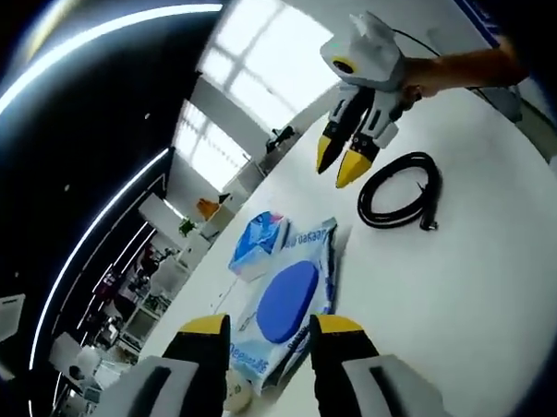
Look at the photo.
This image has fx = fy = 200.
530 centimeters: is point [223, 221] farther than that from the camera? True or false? false
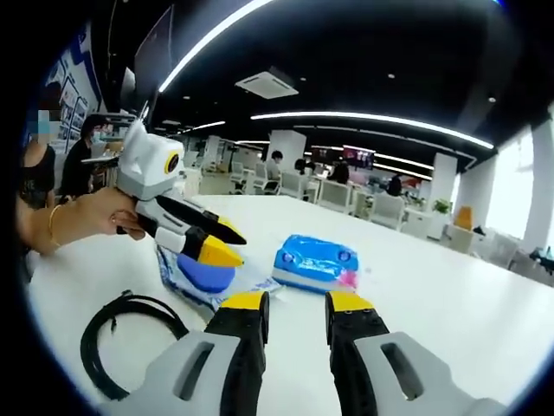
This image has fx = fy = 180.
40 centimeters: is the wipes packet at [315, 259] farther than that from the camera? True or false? false
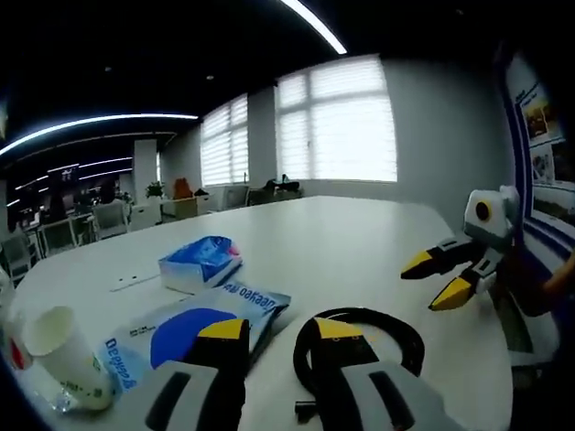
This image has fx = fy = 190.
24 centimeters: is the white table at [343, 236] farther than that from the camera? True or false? true
